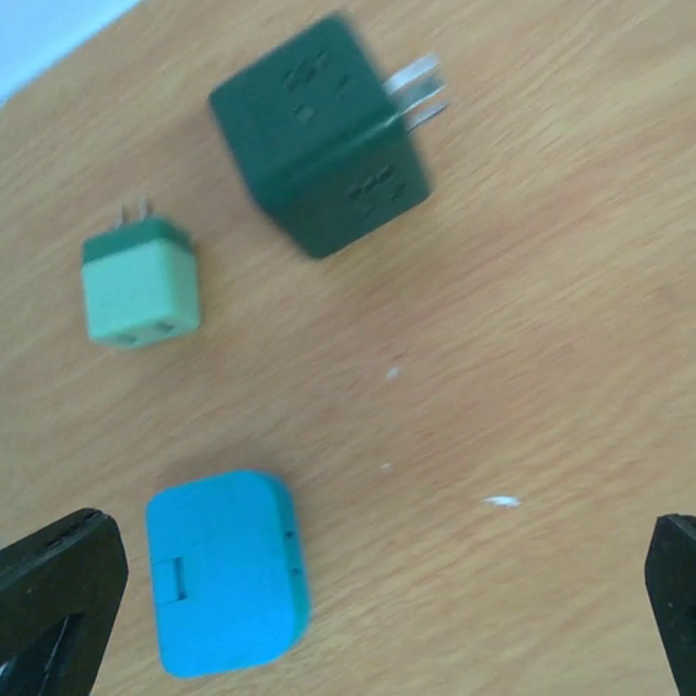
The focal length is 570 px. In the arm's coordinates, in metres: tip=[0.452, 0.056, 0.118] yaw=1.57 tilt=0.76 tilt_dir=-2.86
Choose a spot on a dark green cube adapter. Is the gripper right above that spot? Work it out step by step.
Dark green cube adapter: pixel (322, 138)
Going straight down, the gripper lands at: (467, 522)
Offset right in the picture: about -0.034 m
Offset up in the picture: about 0.116 m
Picture right, in the arm's axes = (cos(yaw), sin(yaw)) = (cos(1.57), sin(1.57)) = (0.001, 1.000)
Picture up, in the arm's axes = (-sin(yaw), cos(yaw)) = (-1.000, 0.001)
Move = offset right * picture right + offset up * picture up = -0.034 * (0.001, 1.000) + 0.116 * (-1.000, 0.001) = (-0.116, -0.034) m
New position = tip + move = (0.452, 0.056) + (-0.116, -0.034) = (0.336, 0.022) m
Length of the move = sqrt((-0.116)^2 + (-0.034)^2) = 0.121 m
Lined up (within 0.02 m)? 0.121 >= 0.02, so no
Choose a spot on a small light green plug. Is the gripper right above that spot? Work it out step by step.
Small light green plug: pixel (138, 286)
Going straight down, the gripper lands at: (467, 522)
Offset right in the picture: about -0.123 m
Offset up in the picture: about 0.087 m
Picture right, in the arm's axes = (cos(yaw), sin(yaw)) = (cos(1.57), sin(1.57)) = (0.001, 1.000)
Picture up, in the arm's axes = (-sin(yaw), cos(yaw)) = (-1.000, 0.001)
Move = offset right * picture right + offset up * picture up = -0.123 * (0.001, 1.000) + 0.087 * (-1.000, 0.001) = (-0.087, -0.123) m
New position = tip + move = (0.452, 0.056) + (-0.087, -0.123) = (0.365, -0.067) m
Length of the move = sqrt((-0.087)^2 + (-0.123)^2) = 0.151 m
Lined up (within 0.02 m)? 0.151 >= 0.02, so no
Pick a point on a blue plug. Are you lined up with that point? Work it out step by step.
Blue plug: pixel (225, 573)
Going straight down, the gripper lands at: (467, 522)
Offset right in the picture: about -0.081 m
Offset up in the picture: about -0.018 m
Picture right, in the arm's axes = (cos(yaw), sin(yaw)) = (cos(1.57), sin(1.57)) = (0.001, 1.000)
Picture up, in the arm's axes = (-sin(yaw), cos(yaw)) = (-1.000, 0.001)
Move = offset right * picture right + offset up * picture up = -0.081 * (0.001, 1.000) + (-0.018) * (-1.000, 0.001) = (0.018, -0.081) m
New position = tip + move = (0.452, 0.056) + (0.018, -0.081) = (0.470, -0.025) m
Length of the move = sqrt(0.018^2 + (-0.081)^2) = 0.083 m
Lined up (within 0.02 m)? 0.083 >= 0.02, so no
